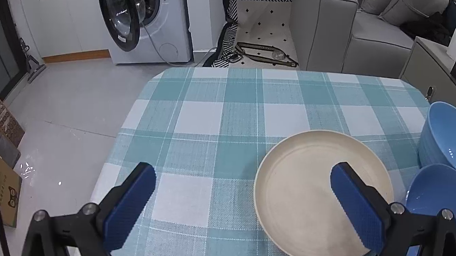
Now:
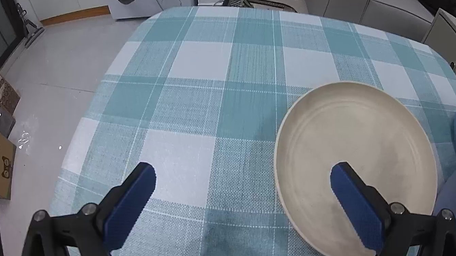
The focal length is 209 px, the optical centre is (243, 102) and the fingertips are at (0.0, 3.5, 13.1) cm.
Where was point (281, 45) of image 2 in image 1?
[262, 102]
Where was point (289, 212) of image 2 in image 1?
[266, 229]
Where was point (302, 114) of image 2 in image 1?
[276, 159]
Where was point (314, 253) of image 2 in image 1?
out of view
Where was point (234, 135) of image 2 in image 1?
[226, 176]
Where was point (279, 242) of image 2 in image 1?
[261, 251]
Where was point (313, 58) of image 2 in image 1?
[289, 110]
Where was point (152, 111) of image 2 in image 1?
[164, 159]
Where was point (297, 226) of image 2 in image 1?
[273, 239]
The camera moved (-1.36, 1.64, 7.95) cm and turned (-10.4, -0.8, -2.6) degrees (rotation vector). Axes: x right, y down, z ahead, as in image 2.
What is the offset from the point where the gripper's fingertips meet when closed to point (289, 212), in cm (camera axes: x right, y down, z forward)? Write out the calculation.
Same point in image 1: (266, 229)
Lens distortion: too large to triangulate
Depth by eye ≈ 14.8 cm
Right of the camera ≈ 3.7 cm
Down from the camera ≈ 8.8 cm
Offset = (right, down, depth) - fingertips = (3.7, 8.8, 14.8) - (0.0, 3.5, 13.1) = (3.7, 5.3, 1.7) cm
If I closed now, would that point be between the fingertips? no
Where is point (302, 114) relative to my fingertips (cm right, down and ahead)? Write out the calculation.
Same point in image 1: (276, 159)
Lens distortion: small
With the camera's turn undone = (276, 159) rotated by (10.4, 0.8, 2.6) degrees = (276, 121)
Disparity in x = 276 - 302 = -26 px
Pixels from centre = 276 - 243 = 33 px
Depth = (focal length * move right - pixels from centre * move ahead) / disparity = (209 * (-1.36) - 33 * 7.95) / (-26) = (-284.24 - 262.35) / (-26) = -546.59 / (-26) = 21.0 cm
Right of the camera ≈ 6.1 cm
Down from the camera ≈ 1.3 cm
Offset = (right, down, depth) - fingertips = (6.1, 1.3, 21.0) - (0.0, 3.5, 13.1) = (6.1, -2.2, 7.9) cm
If I closed now, would that point be between the fingertips? no
